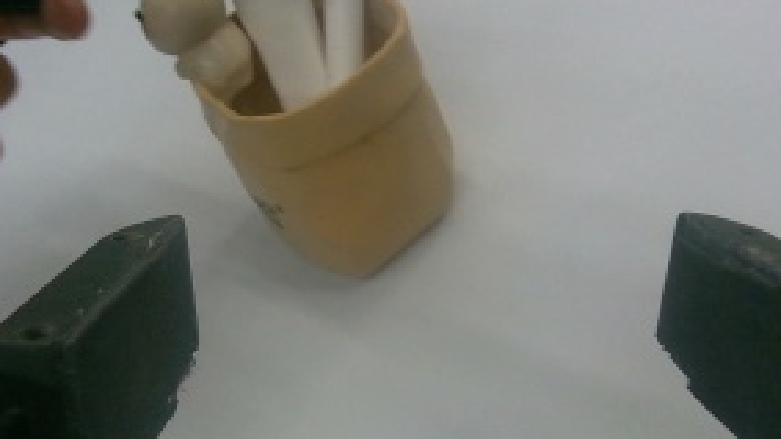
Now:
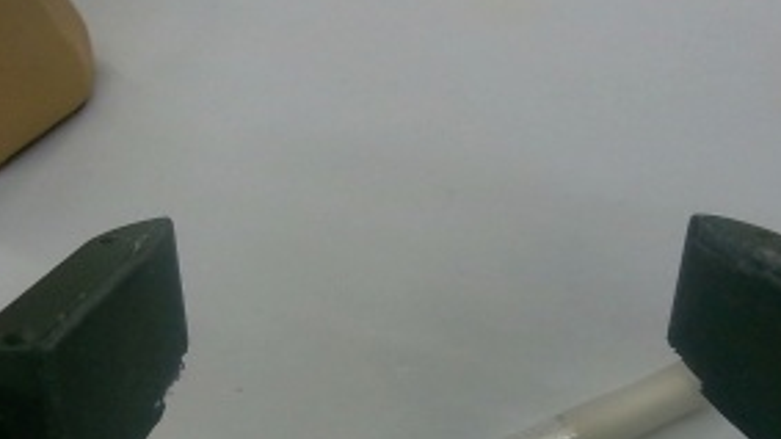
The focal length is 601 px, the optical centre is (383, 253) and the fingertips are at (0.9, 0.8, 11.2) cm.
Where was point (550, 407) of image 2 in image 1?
out of view
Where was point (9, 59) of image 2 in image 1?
[403, 185]
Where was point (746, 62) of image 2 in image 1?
out of view
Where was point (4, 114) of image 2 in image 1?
[390, 229]
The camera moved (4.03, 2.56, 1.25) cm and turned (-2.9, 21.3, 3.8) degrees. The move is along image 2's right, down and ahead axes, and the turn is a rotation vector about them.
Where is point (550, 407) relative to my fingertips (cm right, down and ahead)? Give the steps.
Same point in image 1: out of view, so can't triangulate
Depth ~ 14.2 cm
Right of the camera = (x - centre x) * depth / focal length = (550 - 383) * 14.2 / 601 = 3.9 cm
Down from the camera = (y - centre y) * depth / focal length = (407 - 253) * 14.2 / 601 = 3.6 cm
From the fingertips = (right, down, depth) - fingertips = (3.9, 3.6, 14.2) - (0.9, 0.8, 11.2) = (3.0, 2.8, 3.0) cm
Between the fingers? no
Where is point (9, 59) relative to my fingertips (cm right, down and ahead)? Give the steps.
Same point in image 1: (403, 185)
Lens distortion: small
Corrected for the turn = (403, 185) rotated by (2.9, -21.3, -3.8) degrees = (165, 155)
Shift in x = 165 - 9 = 156 px
Pixels from centre = 165 - 383 = -218 px
Depth = (focal length * move right - pixels from centre * move ahead) / shift = (601 * 4.03 - (-218) * 1.25) / 156 = (2422.03 - (-272.5)) / 156 = 2694.53 / 156 = 17.3 cm
Right of the camera = (x - centre x) * depth / focal length = (9 - 383) * 17.3 / 601 = -10.8 cm
Down from the camera = (y - centre y) * depth / focal length = (59 - 253) * 17.3 / 601 = -5.6 cm
From the fingertips = (right, down, depth) - fingertips = (-10.8, -5.6, 17.3) - (0.9, 0.8, 11.2) = (-11.7, -6.4, 6.1) cm
Between the fingers? no
